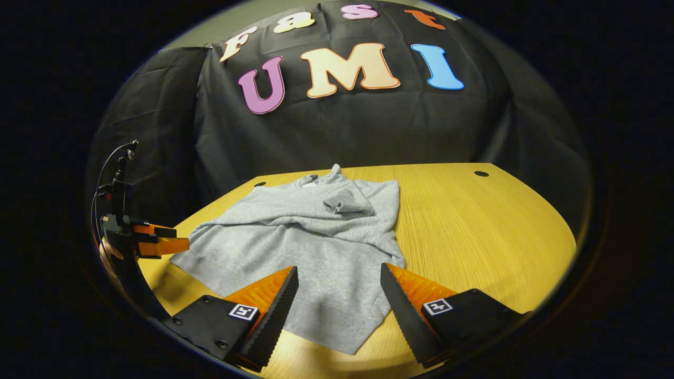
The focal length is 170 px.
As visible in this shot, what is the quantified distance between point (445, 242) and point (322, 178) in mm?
424

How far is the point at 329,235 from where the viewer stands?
11.15 inches

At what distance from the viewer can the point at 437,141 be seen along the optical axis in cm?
56.7

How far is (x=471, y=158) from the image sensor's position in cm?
56.1

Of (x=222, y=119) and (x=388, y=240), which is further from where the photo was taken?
(x=222, y=119)

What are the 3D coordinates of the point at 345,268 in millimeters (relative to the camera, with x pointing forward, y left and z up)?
(205, -11, -112)

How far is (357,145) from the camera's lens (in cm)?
65.0

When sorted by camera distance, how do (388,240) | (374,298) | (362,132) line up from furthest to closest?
1. (362,132)
2. (388,240)
3. (374,298)

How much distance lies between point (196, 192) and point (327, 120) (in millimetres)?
933

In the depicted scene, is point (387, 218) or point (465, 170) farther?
point (465, 170)

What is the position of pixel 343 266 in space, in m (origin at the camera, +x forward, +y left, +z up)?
(0.210, -0.009, -0.111)

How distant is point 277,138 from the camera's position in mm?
703

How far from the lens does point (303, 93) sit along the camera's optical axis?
578mm

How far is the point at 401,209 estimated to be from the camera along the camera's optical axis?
33.3 centimetres

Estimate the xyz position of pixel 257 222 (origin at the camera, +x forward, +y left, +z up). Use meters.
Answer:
(0.344, 0.180, -0.072)

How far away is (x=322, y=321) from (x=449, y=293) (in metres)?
0.134

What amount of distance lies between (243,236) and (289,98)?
0.644 metres

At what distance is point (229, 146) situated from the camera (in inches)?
30.15

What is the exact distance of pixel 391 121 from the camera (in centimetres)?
57.4

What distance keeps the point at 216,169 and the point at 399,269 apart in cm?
106.3

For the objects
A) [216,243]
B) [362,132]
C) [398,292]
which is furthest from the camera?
[362,132]

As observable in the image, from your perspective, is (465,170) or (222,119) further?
(222,119)

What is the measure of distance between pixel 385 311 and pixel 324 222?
0.200 m
